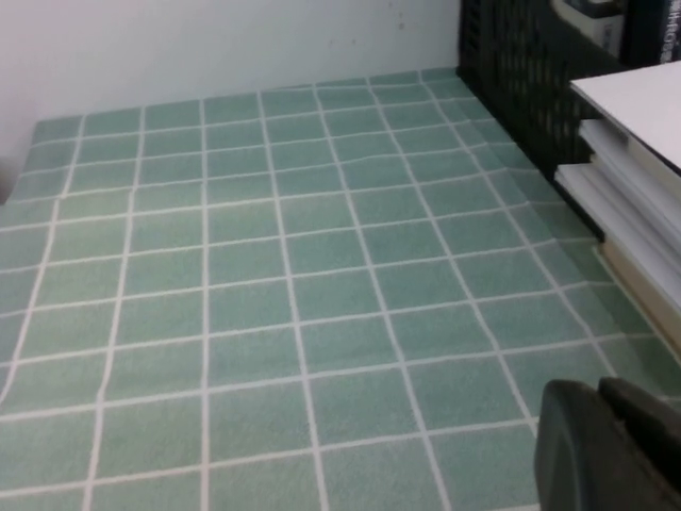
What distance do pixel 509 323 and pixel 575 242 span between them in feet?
0.287

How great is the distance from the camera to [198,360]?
348 millimetres

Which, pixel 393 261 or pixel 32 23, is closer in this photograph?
pixel 393 261

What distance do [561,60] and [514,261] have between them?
5.52 inches

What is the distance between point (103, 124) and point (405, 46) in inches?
10.89

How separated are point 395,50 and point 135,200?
279 mm

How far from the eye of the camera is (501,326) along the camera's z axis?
14.05 inches

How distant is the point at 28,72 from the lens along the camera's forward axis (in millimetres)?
540

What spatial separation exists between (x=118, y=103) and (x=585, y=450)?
0.562 meters

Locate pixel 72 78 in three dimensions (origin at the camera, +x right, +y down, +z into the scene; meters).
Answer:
(-0.228, -0.155, 0.551)

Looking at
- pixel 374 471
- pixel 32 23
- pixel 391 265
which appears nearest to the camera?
pixel 374 471

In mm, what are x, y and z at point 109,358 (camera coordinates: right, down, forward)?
(-126, 52, 352)

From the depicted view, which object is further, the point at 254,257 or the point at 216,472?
the point at 254,257

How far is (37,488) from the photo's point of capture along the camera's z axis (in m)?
0.293

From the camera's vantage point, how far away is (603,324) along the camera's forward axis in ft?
1.163

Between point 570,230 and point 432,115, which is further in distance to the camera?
point 432,115

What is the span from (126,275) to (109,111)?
23.3 centimetres

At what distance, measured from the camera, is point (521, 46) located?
1.574 feet

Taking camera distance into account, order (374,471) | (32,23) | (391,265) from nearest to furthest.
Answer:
1. (374,471)
2. (391,265)
3. (32,23)

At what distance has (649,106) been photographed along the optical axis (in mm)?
320

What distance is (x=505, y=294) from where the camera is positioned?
1.237 ft

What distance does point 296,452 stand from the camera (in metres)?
0.302

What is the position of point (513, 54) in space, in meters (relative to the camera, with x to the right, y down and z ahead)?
(0.130, -0.157, 0.496)
